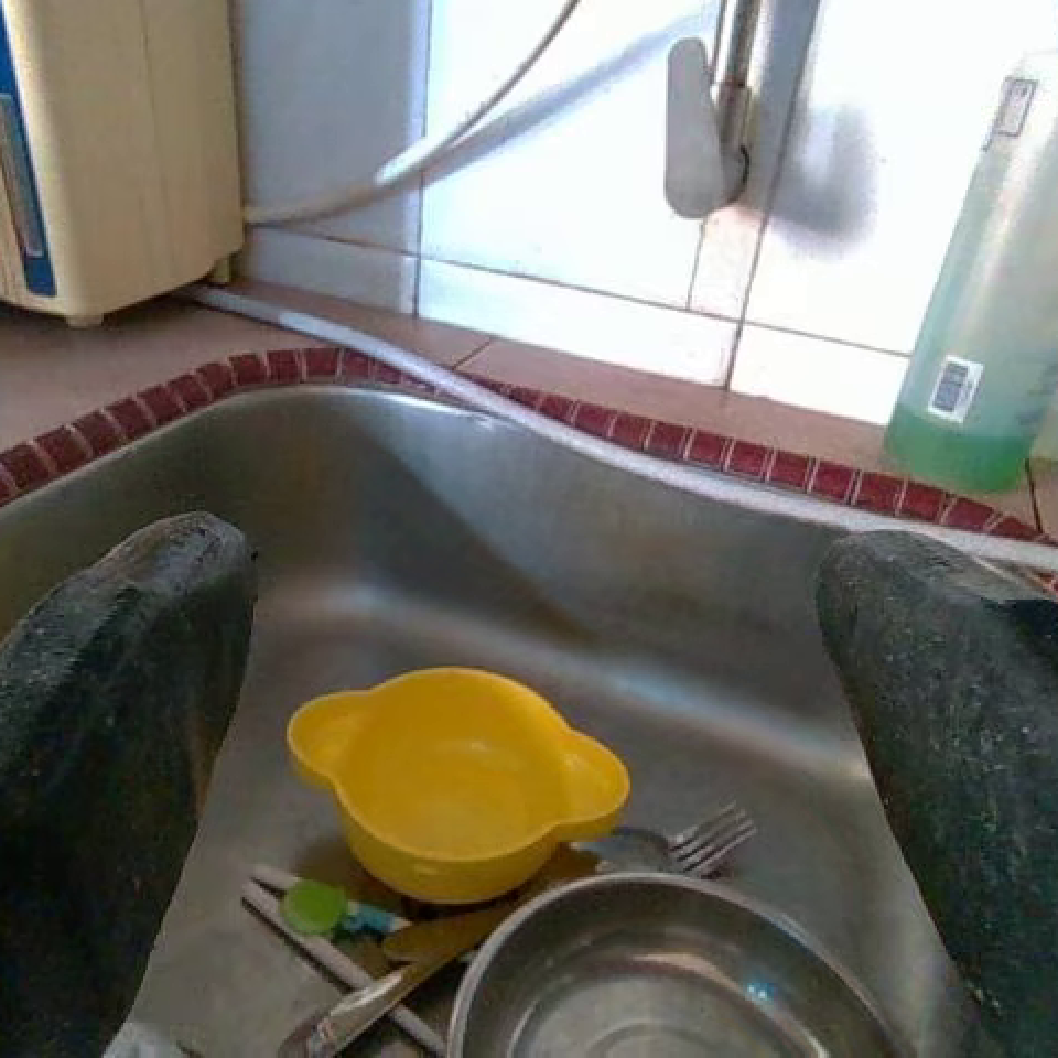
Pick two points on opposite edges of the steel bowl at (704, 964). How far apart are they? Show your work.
Actual span ≈ 13.7 cm
Edges: (472, 964), (832, 964)
Span in pixels = 832 - 472 = 360 px
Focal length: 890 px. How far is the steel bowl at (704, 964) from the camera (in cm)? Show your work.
Distance = focal length · actual span / span in pixels = 890 · 13.7 / 360 = 33.9 cm
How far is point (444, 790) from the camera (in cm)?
39.1
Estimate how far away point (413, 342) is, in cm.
50.1
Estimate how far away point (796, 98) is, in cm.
40.6
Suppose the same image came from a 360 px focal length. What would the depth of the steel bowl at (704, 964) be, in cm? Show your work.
Distance = focal length · actual span / span in pixels = 360 · 13.7 / 360 = 13.7 cm
